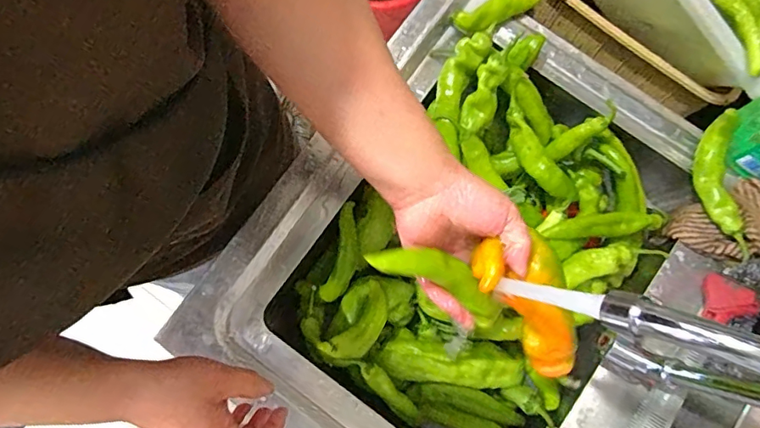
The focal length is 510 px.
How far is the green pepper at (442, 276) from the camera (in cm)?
39.2
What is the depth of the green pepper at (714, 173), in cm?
51.4
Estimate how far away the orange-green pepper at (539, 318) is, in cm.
41.0
